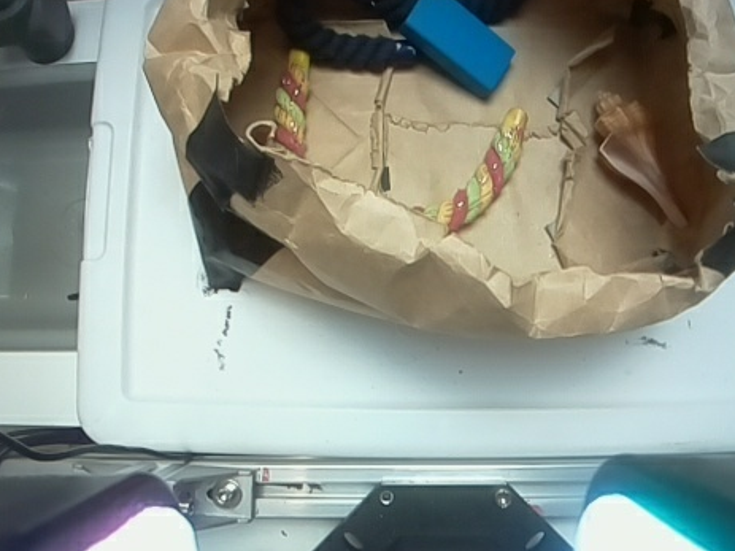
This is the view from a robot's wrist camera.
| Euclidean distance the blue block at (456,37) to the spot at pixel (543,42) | 55 mm. |
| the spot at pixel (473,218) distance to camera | 302 mm. |
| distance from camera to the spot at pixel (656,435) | 289 mm. |
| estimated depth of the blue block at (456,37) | 314 mm. |
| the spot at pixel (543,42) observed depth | 322 mm. |
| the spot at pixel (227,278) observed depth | 302 mm. |
